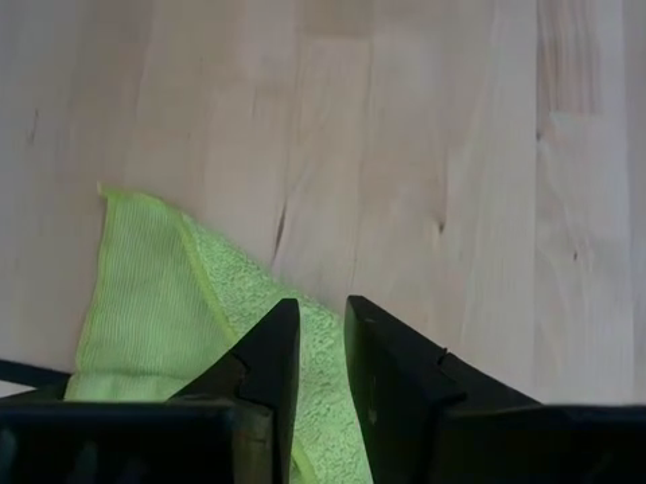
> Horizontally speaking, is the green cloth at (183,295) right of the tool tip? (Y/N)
N
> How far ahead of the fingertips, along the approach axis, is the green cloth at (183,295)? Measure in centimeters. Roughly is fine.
The green cloth at (183,295) is 12 cm ahead.
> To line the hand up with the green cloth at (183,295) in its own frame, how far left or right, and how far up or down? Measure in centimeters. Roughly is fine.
The gripper should go 6 cm to the left and 5 cm down.
